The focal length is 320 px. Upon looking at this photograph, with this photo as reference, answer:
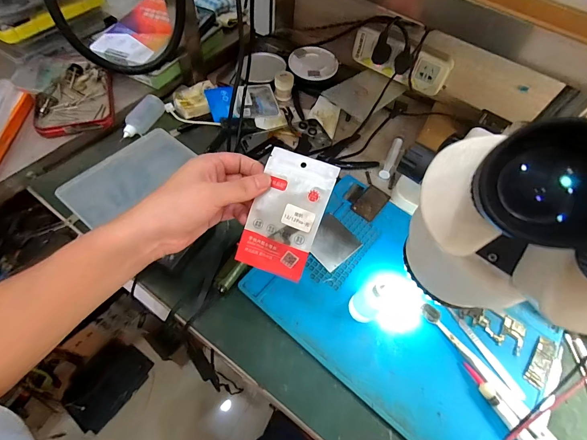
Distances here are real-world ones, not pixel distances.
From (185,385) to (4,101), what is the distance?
852 millimetres

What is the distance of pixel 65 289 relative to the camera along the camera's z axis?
0.26 meters

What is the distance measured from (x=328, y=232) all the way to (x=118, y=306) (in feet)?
2.51

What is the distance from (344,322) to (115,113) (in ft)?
1.48

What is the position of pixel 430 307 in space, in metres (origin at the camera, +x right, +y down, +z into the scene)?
(0.168, 0.108, 0.394)

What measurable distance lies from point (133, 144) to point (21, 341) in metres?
0.30

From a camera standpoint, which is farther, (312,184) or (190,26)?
(190,26)

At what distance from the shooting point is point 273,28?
2.269 feet

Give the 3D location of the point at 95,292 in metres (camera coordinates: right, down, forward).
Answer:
(-0.172, 0.063, 0.277)

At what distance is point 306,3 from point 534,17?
1.753 feet

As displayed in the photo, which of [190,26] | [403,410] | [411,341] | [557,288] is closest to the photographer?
[557,288]

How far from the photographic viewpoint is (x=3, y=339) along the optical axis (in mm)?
256

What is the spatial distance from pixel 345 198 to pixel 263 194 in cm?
20.3

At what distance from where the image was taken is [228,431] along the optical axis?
0.94m

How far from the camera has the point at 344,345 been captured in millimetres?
378

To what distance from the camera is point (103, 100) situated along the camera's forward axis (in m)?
0.50

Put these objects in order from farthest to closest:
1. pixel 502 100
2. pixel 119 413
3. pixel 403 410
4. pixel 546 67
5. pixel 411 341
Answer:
pixel 119 413, pixel 502 100, pixel 411 341, pixel 403 410, pixel 546 67

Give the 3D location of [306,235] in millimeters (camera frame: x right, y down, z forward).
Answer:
(13, 14, 309)

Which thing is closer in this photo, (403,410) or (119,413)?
(403,410)

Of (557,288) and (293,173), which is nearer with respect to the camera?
(557,288)

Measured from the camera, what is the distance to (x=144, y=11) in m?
0.54

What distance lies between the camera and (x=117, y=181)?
0.48 m

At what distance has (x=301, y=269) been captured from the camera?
1.044ft
